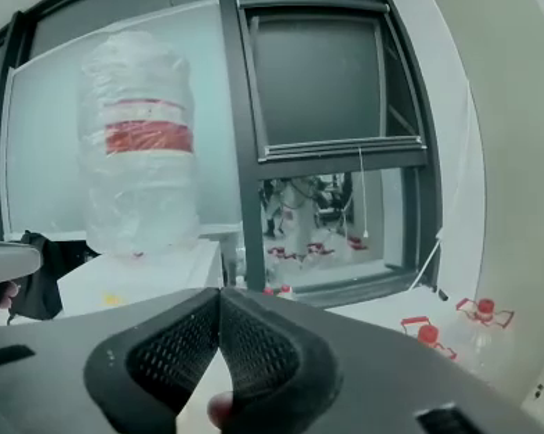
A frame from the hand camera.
* **the point at x=133, y=35 depth from viewpoint:** 0.26 m.
* **lens-to-point at x=372, y=276 distance:** 1.20 m.
* **the point at x=95, y=39 z distance from camera:** 0.68 m.
* **the point at x=296, y=185 range from camera:** 1.19 m.
* **the point at x=79, y=258 z distance from camera:** 0.87 m.
